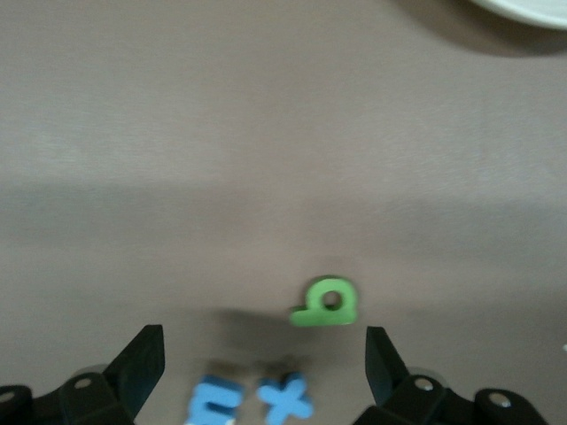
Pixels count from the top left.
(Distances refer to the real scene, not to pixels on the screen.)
What is the Euclidean distance between the point at (488, 118) and the point at (151, 299)? 19.4 cm
The point at (358, 167) is how far from the point at (336, 334)? 8.7 cm
Which has the larger distance to the camera, the point at (397, 380) or the point at (358, 167)? the point at (358, 167)
In this image, is the point at (488, 118) over 30 cm away from the camera? no
What is the depth value of the point at (503, 78)? 16.7 cm
How far apart, point to point, are the point at (397, 380) and the point at (330, 373)? 7.5 cm
Looking at this photo, what's the depth of the point at (151, 299)? 17.9 cm
